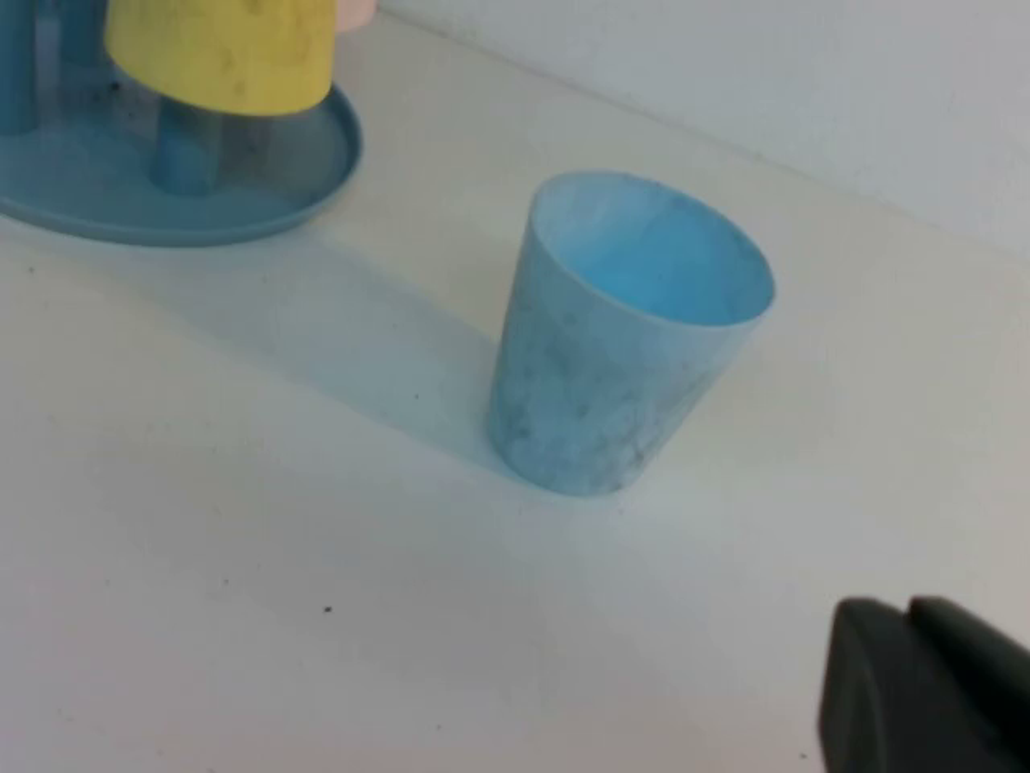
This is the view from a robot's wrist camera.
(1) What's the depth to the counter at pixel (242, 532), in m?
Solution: approx. 0.282 m
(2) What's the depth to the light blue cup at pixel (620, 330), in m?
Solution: approx. 0.275 m
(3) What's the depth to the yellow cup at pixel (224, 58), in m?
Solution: approx. 0.314 m
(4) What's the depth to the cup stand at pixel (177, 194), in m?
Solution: approx. 0.383 m
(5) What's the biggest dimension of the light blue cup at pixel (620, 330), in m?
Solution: approx. 0.108 m
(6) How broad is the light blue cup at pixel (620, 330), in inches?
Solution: approx. 2.7 in
